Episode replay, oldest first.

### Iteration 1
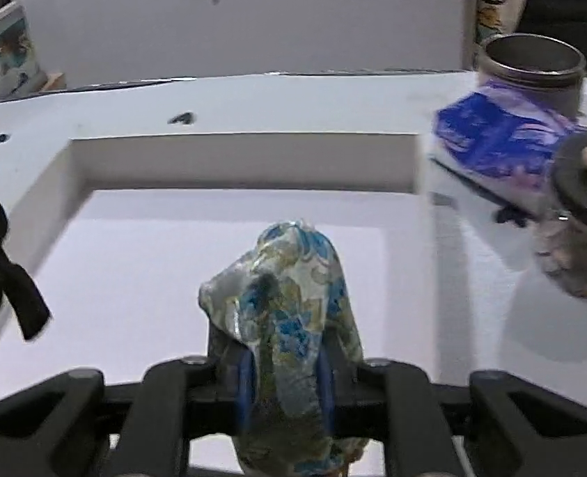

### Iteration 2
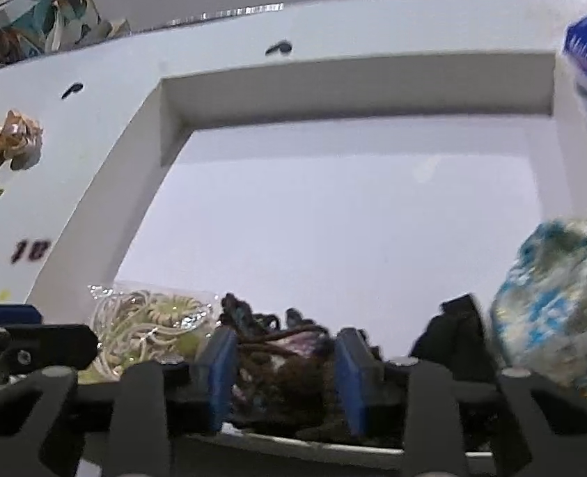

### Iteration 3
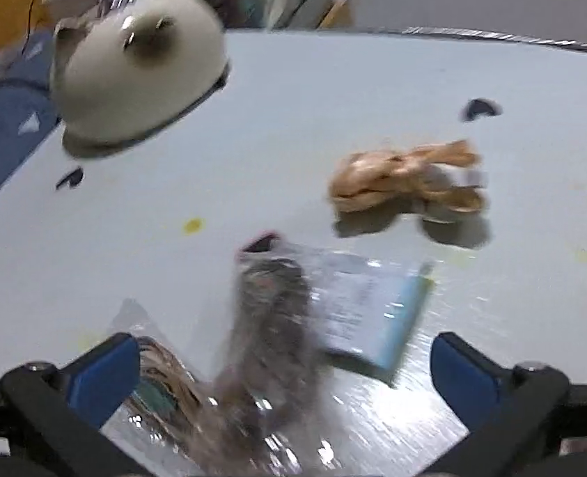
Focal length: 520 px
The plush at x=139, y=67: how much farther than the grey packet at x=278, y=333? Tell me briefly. Estimated 16.2 centimeters.
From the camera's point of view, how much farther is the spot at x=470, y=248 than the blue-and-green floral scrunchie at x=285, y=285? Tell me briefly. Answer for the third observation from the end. Around 23.8 centimeters deeper.
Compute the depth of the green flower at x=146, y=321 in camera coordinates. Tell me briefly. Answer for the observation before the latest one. Roughly 27.8 centimeters from the viewpoint.
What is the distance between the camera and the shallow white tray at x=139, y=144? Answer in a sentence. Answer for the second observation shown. It's roughly 38.6 centimeters from the lens.
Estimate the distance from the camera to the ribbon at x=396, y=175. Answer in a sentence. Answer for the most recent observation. The depth is 31.0 centimeters.
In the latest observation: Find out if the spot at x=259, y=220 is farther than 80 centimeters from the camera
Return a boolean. False
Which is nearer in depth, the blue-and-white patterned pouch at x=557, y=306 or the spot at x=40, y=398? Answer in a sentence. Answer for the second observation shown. The spot at x=40, y=398 sits closer.
